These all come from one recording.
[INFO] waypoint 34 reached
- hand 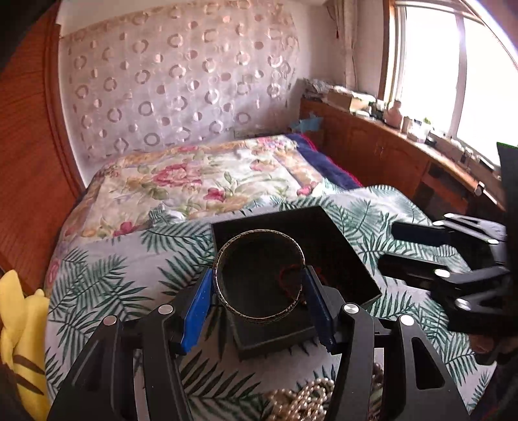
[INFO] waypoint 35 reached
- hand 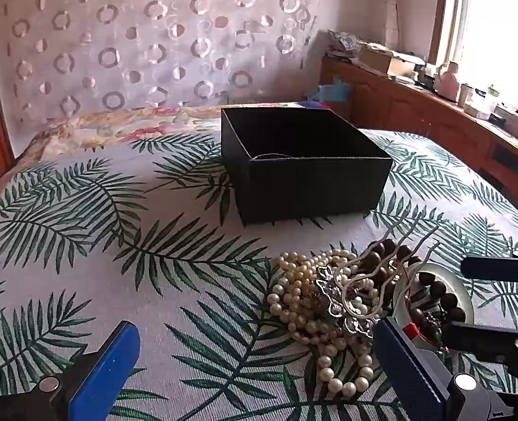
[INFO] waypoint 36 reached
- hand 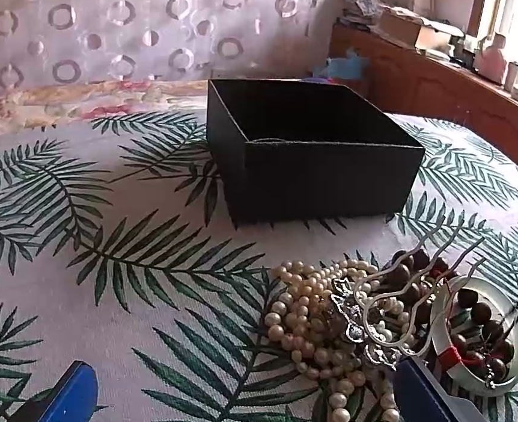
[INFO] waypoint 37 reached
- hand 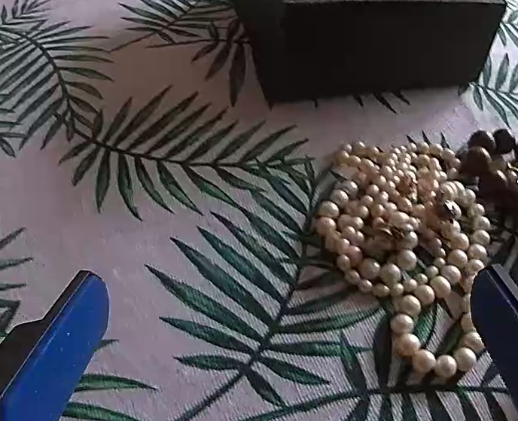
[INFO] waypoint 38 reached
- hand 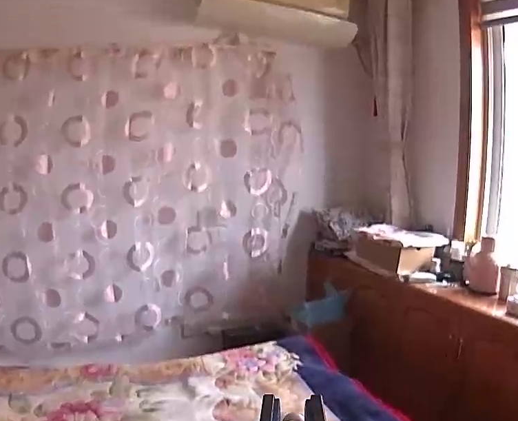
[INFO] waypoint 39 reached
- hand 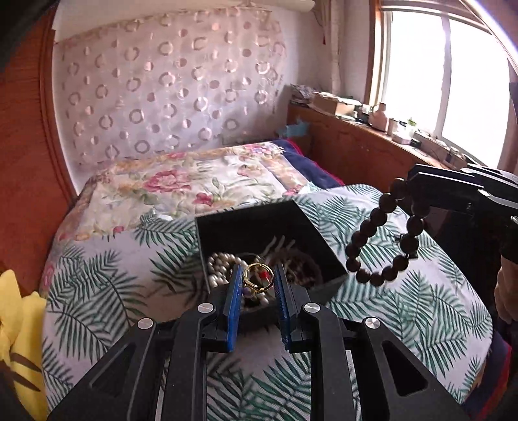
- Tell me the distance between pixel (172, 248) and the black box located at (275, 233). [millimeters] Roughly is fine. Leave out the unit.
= 145
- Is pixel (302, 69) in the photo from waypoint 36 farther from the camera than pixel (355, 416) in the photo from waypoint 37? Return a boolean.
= true
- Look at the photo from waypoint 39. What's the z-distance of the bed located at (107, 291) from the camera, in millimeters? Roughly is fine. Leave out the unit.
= 190
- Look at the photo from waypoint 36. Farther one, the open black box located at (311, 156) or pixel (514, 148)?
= pixel (514, 148)
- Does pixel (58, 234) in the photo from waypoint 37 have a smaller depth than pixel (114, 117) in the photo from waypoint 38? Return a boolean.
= true
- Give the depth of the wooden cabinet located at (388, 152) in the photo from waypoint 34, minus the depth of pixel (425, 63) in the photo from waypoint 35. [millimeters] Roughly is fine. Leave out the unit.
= -431
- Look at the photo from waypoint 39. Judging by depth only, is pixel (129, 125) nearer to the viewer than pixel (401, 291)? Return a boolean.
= false
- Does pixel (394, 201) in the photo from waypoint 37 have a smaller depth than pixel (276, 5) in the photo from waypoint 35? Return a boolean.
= true
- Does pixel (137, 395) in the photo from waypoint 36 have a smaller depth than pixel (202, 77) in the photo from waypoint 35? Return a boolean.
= true
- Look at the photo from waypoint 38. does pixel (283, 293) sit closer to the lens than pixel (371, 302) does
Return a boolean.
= false
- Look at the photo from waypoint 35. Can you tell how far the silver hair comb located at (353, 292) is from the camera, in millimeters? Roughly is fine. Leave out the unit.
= 168
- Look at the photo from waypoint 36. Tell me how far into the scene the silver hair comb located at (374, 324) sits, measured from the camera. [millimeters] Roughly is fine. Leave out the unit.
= 163
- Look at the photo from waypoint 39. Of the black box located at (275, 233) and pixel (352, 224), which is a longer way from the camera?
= pixel (352, 224)
